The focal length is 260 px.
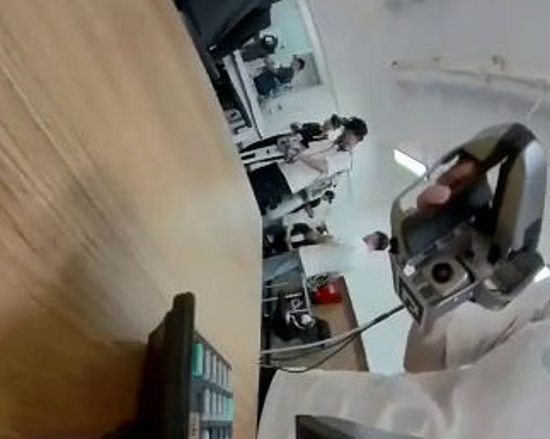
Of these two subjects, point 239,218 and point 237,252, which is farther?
point 239,218

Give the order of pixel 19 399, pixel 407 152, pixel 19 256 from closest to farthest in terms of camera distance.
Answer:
pixel 19 399 → pixel 19 256 → pixel 407 152

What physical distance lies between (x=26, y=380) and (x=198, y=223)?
0.683 ft

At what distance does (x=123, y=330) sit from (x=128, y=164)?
0.108 meters

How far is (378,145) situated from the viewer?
5.988m

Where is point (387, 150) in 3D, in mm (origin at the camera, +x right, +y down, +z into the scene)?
(2479, -1582, 5902)

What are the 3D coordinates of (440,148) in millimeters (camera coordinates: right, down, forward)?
(3203, -1496, 4984)

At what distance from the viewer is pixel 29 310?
0.203 feet

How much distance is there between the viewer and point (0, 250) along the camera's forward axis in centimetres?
5.8

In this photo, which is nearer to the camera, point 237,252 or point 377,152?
point 237,252

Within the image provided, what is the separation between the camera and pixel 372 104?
580.1 centimetres

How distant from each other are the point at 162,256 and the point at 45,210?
0.092 meters

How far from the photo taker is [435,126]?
194.90 inches

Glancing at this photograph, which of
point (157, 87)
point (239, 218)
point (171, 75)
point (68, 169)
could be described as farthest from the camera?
point (239, 218)

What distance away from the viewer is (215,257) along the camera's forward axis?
277mm

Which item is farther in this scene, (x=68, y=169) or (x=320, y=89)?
(x=320, y=89)

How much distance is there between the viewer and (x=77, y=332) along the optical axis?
0.079 metres

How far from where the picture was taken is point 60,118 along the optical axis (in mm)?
103

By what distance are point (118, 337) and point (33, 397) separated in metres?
0.054

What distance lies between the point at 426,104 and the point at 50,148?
618.6 centimetres

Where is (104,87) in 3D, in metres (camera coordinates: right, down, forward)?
(-0.105, -0.095, 0.148)

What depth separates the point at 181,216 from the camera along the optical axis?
0.216 m

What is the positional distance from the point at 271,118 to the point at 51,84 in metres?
6.634
